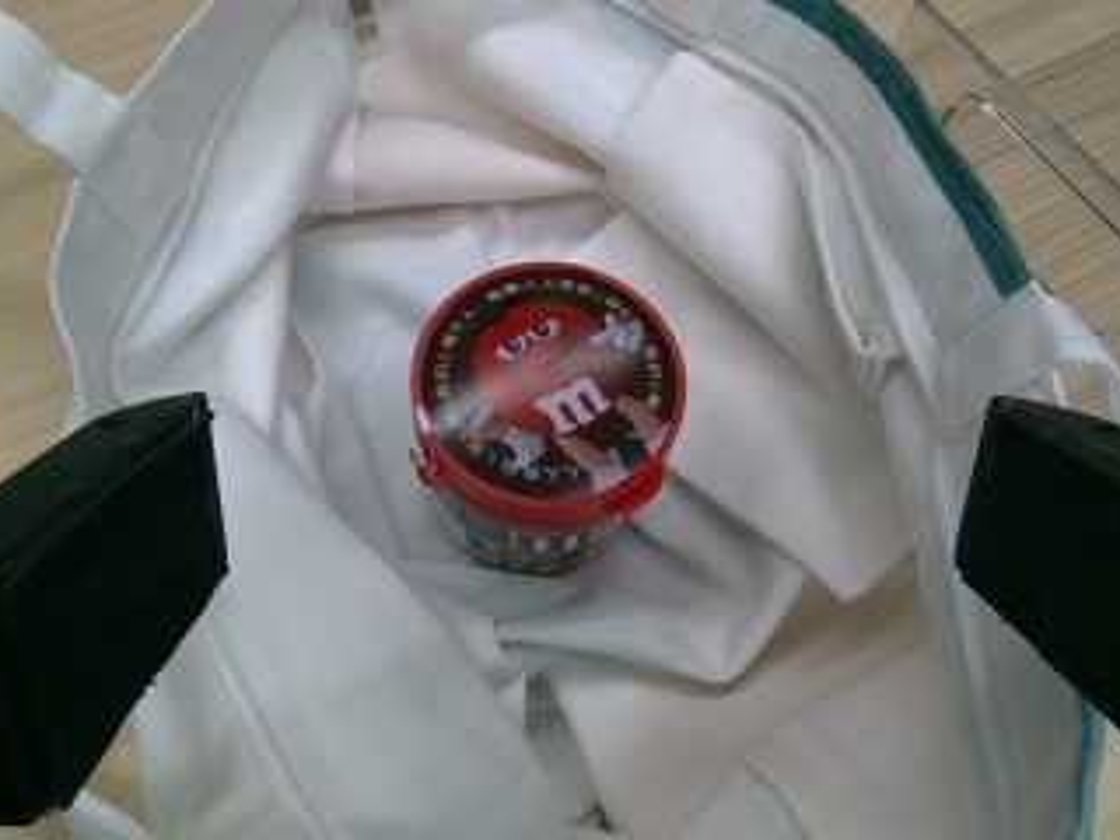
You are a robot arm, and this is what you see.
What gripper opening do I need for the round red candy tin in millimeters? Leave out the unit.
60

